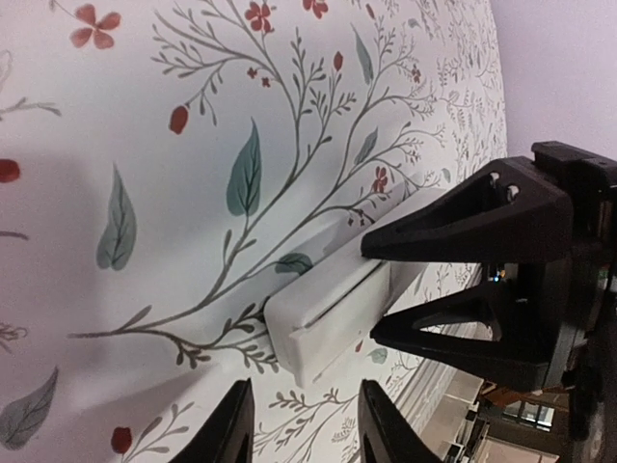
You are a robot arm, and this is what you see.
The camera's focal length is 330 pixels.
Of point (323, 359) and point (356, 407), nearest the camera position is point (323, 359).
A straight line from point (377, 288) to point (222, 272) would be 67 millimetres long.
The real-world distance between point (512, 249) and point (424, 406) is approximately 288 millimetres.
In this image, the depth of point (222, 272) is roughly 103 millimetres.
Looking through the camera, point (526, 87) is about 498 millimetres away.
